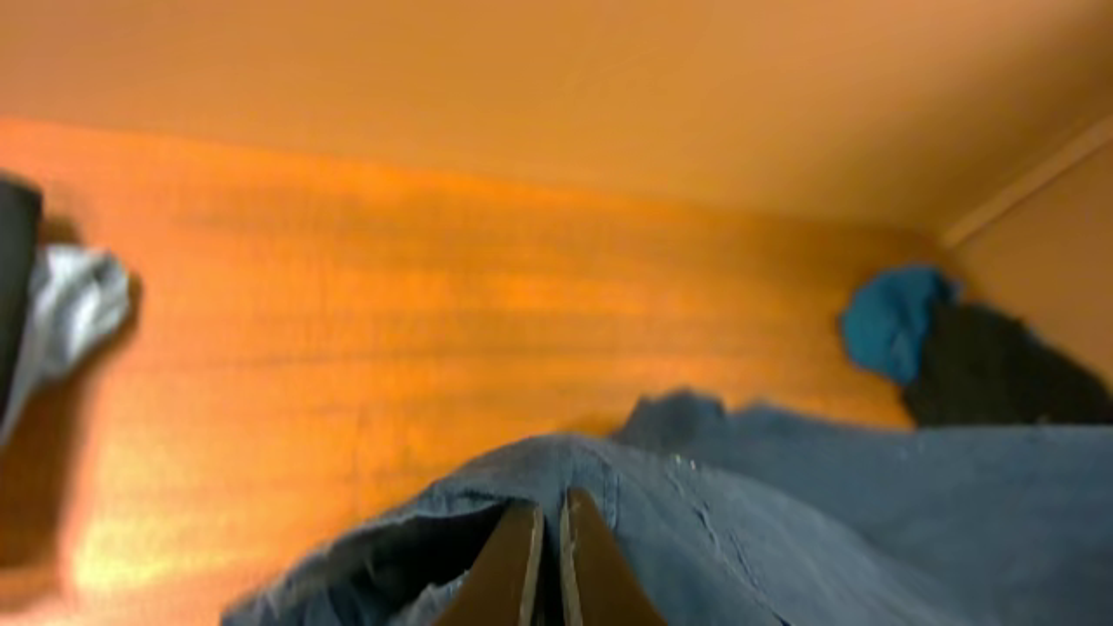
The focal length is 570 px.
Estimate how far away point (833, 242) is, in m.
0.811
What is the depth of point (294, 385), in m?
0.417
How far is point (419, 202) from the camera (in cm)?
56.8
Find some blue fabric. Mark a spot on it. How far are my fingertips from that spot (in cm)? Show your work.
Where the fingertips would meet: pixel (551, 514), depth ~ 9.5 cm
Blue fabric: pixel (887, 315), depth ~ 72.0 cm
Ahead = object depth - fingertip depth = 72.0 - 9.5 = 62.5 cm
Right of the fingertips ~ 42.5 cm
Down from the fingertips ~ -3.3 cm
Straight-line distance = sqrt(ahead**2 + right**2 + down**2) = sqrt(62.5**2 + 42.5**2 + (-3.3)**2) = 75.7 cm
